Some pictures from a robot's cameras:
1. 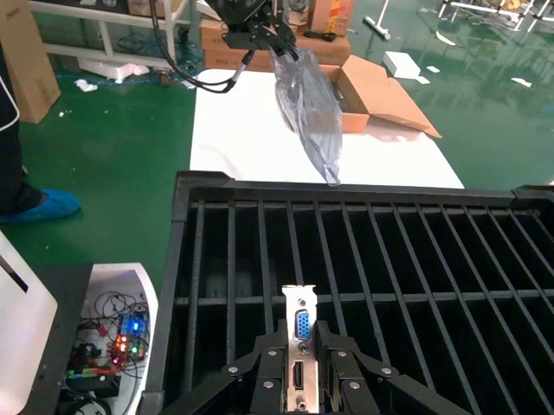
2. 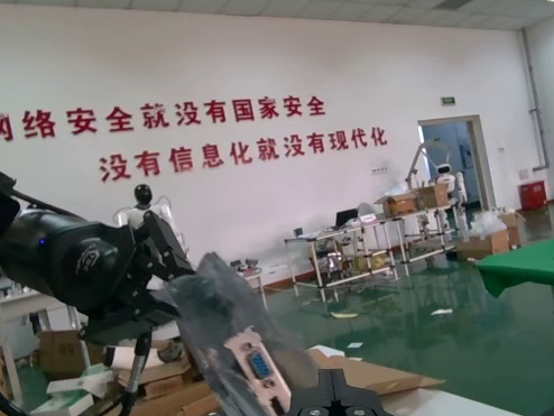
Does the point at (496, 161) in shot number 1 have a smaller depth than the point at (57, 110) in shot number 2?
yes

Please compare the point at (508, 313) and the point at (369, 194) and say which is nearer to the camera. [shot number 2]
the point at (508, 313)

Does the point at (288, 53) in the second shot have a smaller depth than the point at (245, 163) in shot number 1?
no

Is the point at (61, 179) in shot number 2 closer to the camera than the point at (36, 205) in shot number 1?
no

